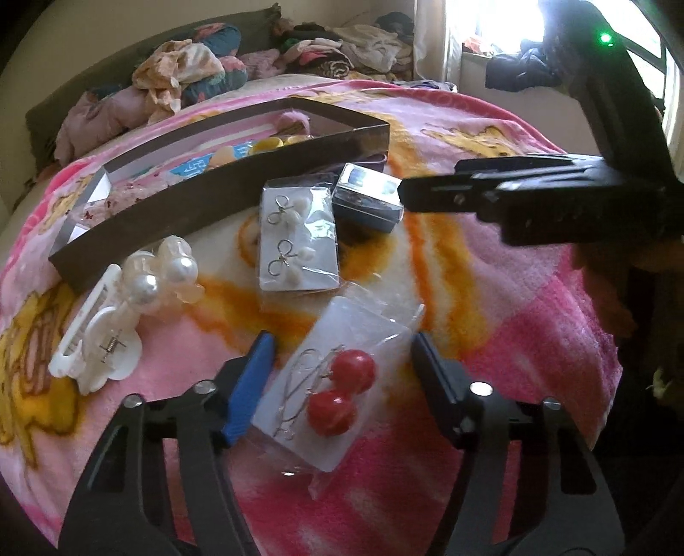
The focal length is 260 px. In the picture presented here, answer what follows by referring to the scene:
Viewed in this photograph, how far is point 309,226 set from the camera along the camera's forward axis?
0.138m

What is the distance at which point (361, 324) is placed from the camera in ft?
0.381

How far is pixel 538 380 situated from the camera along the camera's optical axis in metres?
0.095

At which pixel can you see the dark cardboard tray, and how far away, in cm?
[205, 195], 15.4 cm

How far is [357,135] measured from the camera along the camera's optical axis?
0.191m

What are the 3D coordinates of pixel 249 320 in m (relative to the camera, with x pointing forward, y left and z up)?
(0.120, 0.044, -0.023)

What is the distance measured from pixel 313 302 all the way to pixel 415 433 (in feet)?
0.250

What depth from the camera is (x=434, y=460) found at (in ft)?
0.259

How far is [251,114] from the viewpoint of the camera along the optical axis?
1.045 ft

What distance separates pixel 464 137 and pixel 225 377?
377 millimetres

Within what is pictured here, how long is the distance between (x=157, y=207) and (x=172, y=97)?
1.097 m

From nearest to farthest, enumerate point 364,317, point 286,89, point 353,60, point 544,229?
point 544,229, point 364,317, point 286,89, point 353,60

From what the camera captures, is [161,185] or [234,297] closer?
[234,297]

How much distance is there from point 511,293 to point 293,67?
180.9cm

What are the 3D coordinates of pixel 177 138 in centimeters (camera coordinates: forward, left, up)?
(27.9, 22.7, 18.5)

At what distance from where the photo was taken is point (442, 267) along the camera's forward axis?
0.144 metres

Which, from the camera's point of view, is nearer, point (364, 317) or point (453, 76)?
point (364, 317)

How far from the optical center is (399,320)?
120 millimetres
